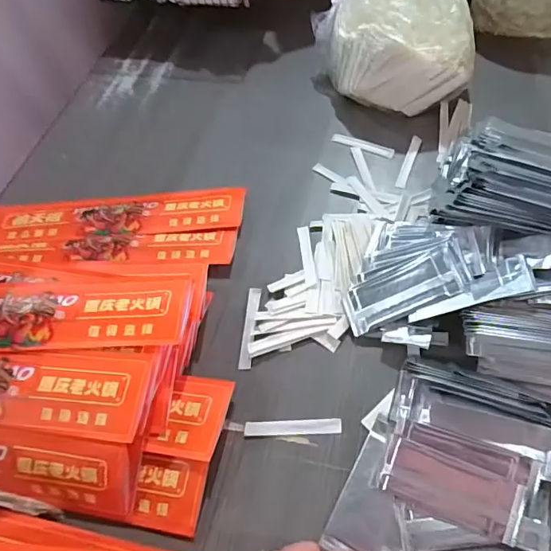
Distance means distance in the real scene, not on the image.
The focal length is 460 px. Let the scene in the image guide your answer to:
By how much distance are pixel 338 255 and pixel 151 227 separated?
234 millimetres

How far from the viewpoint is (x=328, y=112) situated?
656mm

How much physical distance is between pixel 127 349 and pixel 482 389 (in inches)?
12.78

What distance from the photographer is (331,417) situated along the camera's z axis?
0.453 meters

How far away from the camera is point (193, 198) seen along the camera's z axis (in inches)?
23.99

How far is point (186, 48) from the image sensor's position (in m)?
0.777

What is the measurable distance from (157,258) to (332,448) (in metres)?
0.291

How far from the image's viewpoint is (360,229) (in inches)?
21.02

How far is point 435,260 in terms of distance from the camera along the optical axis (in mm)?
454

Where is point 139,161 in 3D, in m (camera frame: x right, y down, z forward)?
(-0.186, -0.162, 0.671)

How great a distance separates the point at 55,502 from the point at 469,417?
0.377 meters

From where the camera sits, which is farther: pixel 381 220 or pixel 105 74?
pixel 105 74

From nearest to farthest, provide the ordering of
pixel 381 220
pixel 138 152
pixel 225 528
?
1. pixel 225 528
2. pixel 381 220
3. pixel 138 152

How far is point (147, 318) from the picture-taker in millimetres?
459

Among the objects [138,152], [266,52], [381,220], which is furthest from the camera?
[266,52]

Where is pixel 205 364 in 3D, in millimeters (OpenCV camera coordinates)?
(-71, 92, 505)

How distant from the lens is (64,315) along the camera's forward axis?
18.91 inches

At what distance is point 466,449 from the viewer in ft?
1.274

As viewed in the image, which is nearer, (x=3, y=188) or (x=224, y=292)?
(x=224, y=292)

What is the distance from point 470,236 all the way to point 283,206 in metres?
0.238

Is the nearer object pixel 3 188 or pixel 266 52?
pixel 3 188

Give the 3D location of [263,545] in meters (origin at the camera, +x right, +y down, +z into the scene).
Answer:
(-0.008, 0.231, 0.416)

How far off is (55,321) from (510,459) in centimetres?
43.4
